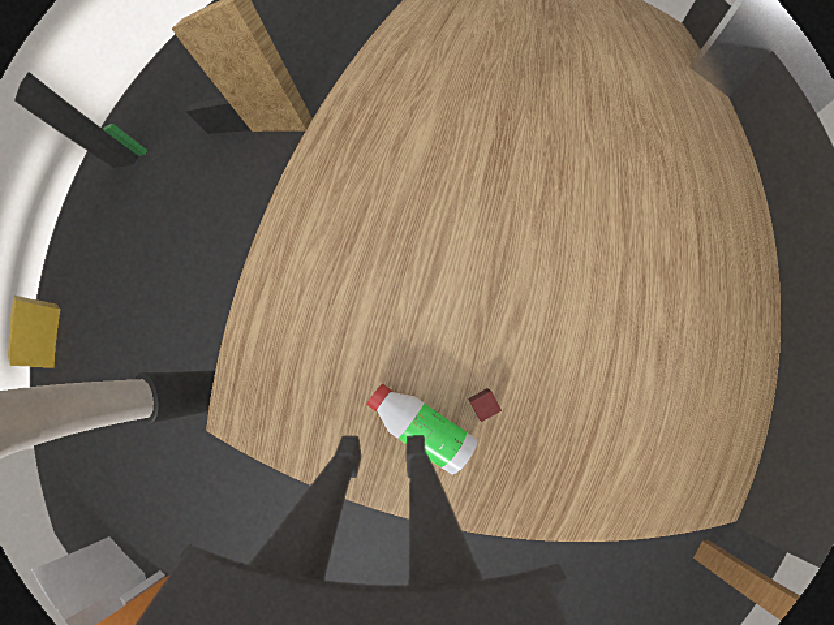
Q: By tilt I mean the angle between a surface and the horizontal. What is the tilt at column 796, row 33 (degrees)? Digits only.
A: 90
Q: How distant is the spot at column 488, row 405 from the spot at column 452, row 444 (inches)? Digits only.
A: 2
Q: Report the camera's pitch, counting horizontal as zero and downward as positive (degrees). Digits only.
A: 82
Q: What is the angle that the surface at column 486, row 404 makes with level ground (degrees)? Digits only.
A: 1
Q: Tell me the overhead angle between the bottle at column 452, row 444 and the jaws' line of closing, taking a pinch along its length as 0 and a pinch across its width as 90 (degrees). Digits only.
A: 38
